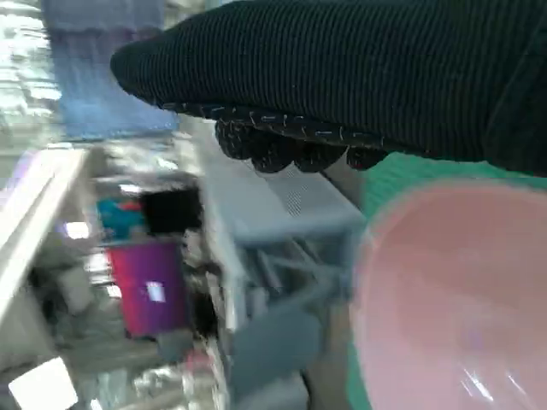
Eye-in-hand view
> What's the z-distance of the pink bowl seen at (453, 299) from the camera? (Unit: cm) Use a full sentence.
Measured from the camera, the pink bowl seen at (453, 299) is 20.5 cm away.
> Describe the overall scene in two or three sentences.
A dark, ribbed glove-like shape reaches across the top of the view, with a smooth pink rounded object and a green surface at the right. Behind them is a blurry, cluttered indoor space with grey furniture, a pink and purple item and many small objects. A blue-grey cloth-like panel hangs at the upper left.
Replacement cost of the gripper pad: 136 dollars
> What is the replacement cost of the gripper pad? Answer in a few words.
136 dollars
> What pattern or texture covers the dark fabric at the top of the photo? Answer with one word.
Ribbed
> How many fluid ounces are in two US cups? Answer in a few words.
16 fluid ounces
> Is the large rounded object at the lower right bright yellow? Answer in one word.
No
